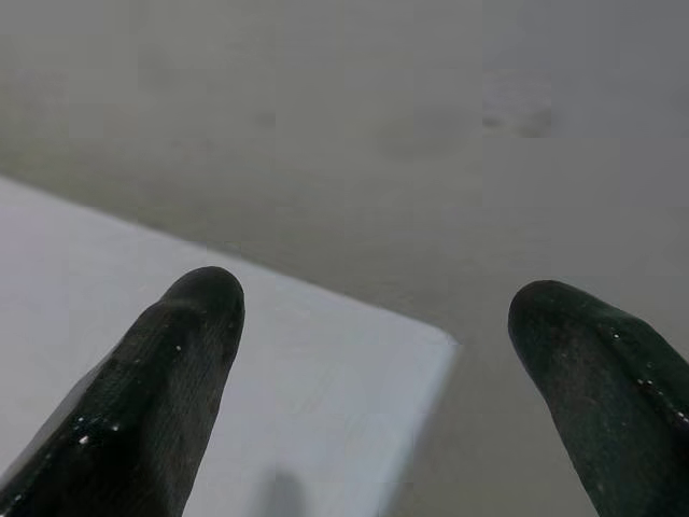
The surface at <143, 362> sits 2.5 in from the camera.
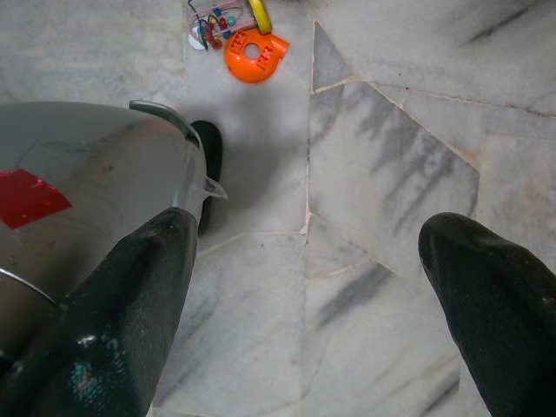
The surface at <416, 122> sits 24.9 in from the camera.
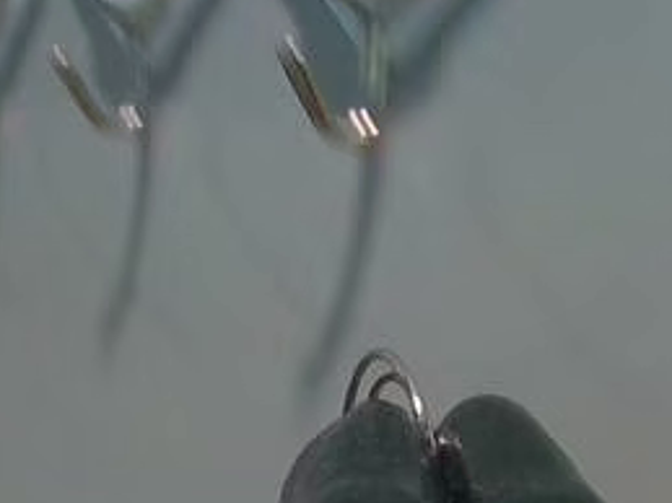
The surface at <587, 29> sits 5.8 in from the camera.
